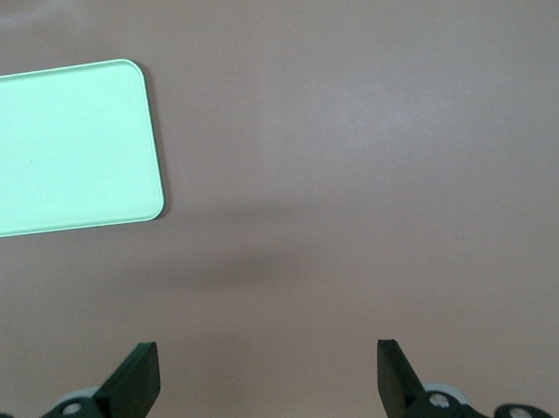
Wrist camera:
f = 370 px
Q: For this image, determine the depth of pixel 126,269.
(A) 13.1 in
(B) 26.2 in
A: B
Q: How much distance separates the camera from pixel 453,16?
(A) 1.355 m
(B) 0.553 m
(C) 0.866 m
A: B
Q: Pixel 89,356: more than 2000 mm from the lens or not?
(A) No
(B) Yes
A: A
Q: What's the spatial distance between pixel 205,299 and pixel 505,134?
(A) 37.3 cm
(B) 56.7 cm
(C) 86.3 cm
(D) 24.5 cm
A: B
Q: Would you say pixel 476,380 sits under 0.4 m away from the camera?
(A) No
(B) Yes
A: A
